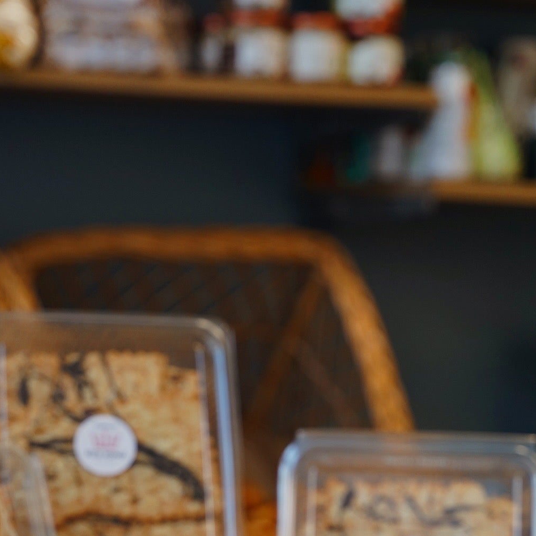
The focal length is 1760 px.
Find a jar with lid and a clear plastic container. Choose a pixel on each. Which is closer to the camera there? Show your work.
Jar with lid: pixel (369, 2), depth ≈ 179.4 cm
Clear plastic container: pixel (120, 436), depth ≈ 125.4 cm
Comparison: 125.4 < 179.4
Answer: clear plastic container
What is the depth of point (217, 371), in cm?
132.1
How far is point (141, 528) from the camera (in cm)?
124.7
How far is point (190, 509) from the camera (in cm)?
127.7
